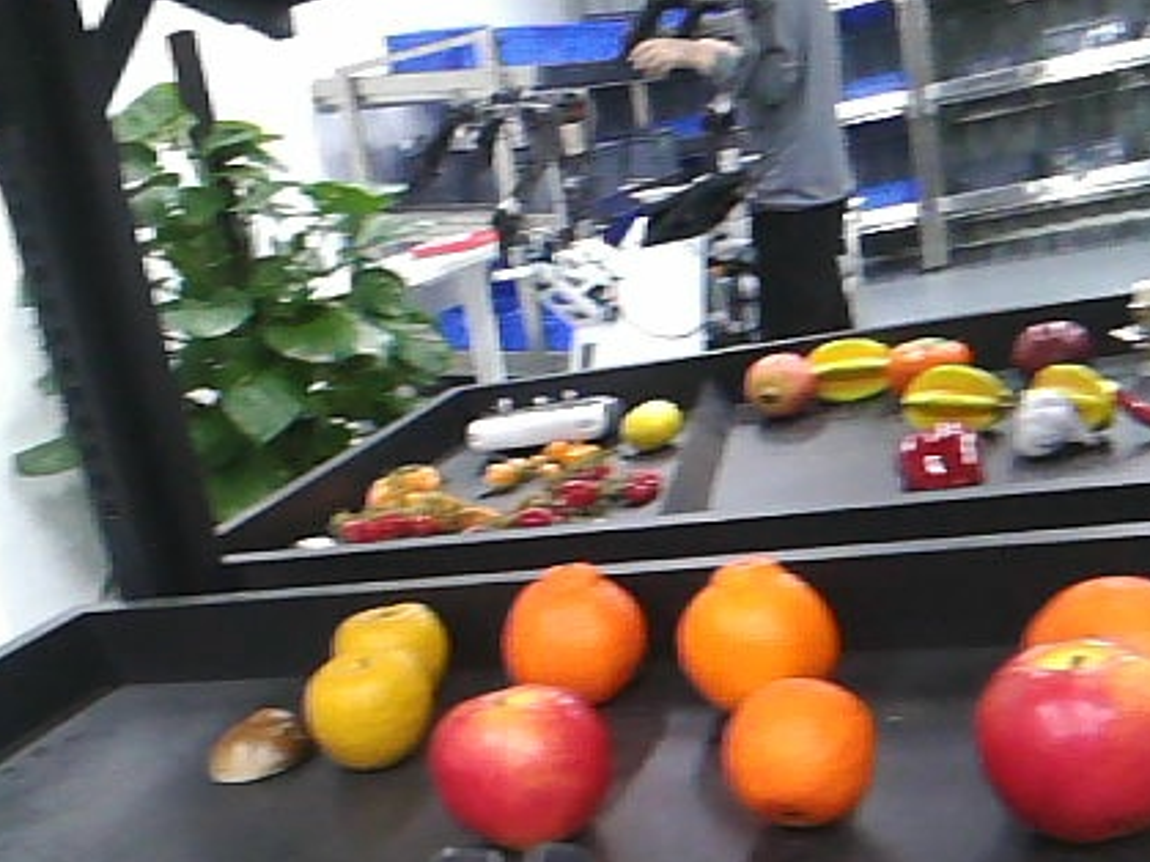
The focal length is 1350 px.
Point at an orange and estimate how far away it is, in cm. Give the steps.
Position in the image: (802, 750)
Endpoints: (723, 753), (874, 753)
Size in pixels = 874 - 723 = 151 px
True size ≈ 7.5 cm
Distance from the camera = focal length × true size / size in pixels = 1350 × 7.5 / 151 = 67.1 cm
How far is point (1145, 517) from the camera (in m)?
0.922
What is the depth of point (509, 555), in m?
1.100
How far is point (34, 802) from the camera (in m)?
0.957
